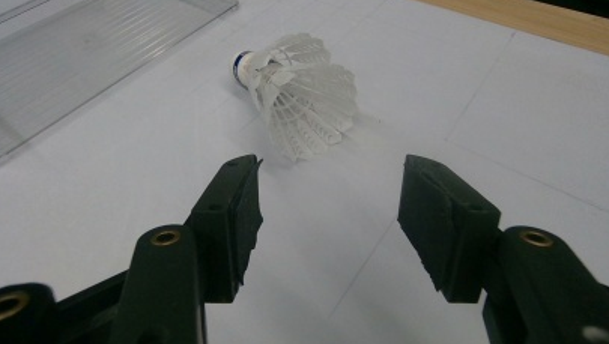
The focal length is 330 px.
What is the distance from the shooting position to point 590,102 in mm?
231

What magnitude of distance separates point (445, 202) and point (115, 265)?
17.5 cm

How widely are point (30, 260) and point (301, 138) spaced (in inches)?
6.82

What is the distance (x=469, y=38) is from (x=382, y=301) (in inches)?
9.43

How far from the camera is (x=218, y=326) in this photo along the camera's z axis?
15.6cm

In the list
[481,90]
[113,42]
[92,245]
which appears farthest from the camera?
[113,42]

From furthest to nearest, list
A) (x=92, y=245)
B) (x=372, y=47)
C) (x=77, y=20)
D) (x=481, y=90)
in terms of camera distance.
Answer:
1. (x=77, y=20)
2. (x=372, y=47)
3. (x=481, y=90)
4. (x=92, y=245)

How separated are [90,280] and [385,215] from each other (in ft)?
0.541

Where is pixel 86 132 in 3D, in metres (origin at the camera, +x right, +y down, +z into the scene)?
(-0.159, -0.029, 0.236)

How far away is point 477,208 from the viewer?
0.075m

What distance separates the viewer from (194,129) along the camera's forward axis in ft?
0.764

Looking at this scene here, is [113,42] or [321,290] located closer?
[321,290]

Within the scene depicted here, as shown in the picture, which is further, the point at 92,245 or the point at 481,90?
the point at 481,90

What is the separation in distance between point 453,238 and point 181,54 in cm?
27.8

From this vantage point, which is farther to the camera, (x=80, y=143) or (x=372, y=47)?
(x=372, y=47)

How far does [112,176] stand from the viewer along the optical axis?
21.3cm

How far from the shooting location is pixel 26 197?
0.207m

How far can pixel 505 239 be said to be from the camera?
7.0 centimetres

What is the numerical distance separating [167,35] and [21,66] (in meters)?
0.128

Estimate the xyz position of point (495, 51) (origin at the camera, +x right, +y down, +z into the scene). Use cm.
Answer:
(15.8, -9.9, 26.8)

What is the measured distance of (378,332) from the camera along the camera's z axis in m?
0.152

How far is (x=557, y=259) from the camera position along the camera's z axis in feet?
0.209

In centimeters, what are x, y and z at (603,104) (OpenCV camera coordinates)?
(21.1, -4.8, 23.0)
